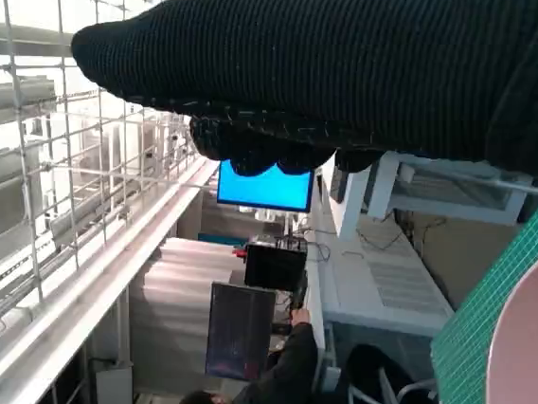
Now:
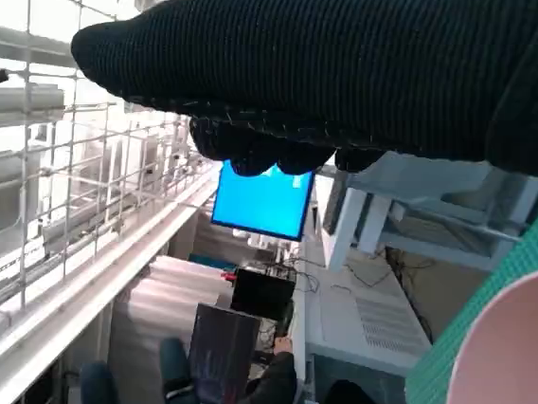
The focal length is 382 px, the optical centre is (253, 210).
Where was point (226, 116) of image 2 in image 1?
on the gripper
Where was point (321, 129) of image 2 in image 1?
on the gripper
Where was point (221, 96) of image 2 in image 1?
on the gripper
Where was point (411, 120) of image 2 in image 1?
on the gripper
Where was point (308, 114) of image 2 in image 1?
on the gripper
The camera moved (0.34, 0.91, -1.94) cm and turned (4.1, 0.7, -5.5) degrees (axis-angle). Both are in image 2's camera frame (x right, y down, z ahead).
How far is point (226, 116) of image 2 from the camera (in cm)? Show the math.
Same point in image 1: it moves with the camera, so can't triangulate
Estimated depth ≈ 7.5 cm
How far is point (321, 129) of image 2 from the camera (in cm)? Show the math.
Same point in image 1: it moves with the camera, so can't triangulate
Estimated depth ≈ 7.0 cm
